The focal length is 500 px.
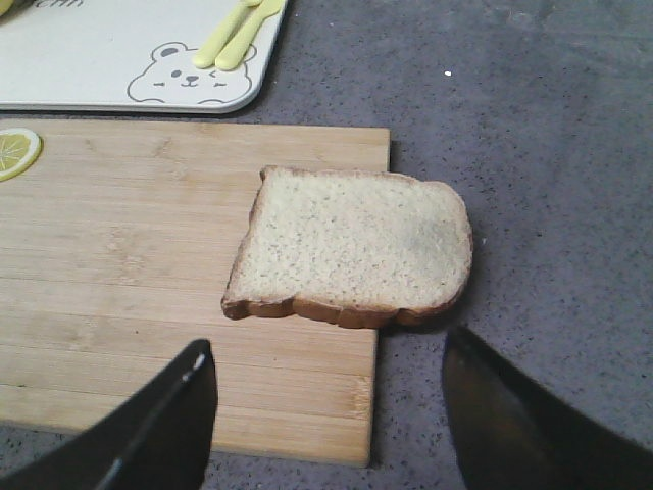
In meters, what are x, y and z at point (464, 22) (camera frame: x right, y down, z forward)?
(0.136, -0.203, 0.488)

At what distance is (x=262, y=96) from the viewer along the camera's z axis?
0.44 m

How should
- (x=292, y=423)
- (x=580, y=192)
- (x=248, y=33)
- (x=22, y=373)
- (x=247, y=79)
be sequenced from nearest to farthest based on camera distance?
(x=292, y=423) < (x=22, y=373) < (x=580, y=192) < (x=247, y=79) < (x=248, y=33)

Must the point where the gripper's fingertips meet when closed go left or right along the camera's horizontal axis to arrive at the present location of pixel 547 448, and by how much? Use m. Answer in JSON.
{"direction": "right", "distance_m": 0.027}

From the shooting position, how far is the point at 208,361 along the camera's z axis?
102mm

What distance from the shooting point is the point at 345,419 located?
253mm

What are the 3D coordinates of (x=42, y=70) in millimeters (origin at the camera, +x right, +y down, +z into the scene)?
(-267, -154, 481)

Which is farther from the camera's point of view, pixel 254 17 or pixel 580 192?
pixel 254 17

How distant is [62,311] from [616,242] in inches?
13.65

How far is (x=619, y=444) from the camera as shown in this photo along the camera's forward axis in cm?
6.8

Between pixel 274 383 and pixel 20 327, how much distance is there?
0.523 feet

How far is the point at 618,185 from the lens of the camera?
351 mm

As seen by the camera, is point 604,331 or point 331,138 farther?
point 331,138

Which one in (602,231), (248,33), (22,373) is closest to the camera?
(22,373)

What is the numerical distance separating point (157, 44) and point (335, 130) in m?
0.23

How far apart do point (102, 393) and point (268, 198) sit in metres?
0.15

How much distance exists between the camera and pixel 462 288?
0.907ft

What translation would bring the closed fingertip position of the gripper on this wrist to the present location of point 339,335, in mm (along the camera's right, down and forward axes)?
(6, 25, 164)

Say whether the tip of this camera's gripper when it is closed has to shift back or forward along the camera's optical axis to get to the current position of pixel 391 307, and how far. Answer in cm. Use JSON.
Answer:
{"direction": "forward", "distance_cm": 15.5}

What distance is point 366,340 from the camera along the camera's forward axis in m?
0.28

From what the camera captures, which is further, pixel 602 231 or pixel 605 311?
pixel 602 231

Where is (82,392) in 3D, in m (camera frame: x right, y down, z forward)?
(-0.130, 0.086, 0.274)

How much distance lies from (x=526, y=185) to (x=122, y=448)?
340 mm

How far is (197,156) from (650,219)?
315 millimetres

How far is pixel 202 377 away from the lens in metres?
0.10

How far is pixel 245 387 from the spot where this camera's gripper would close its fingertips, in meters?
0.17

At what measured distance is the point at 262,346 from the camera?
0.920ft
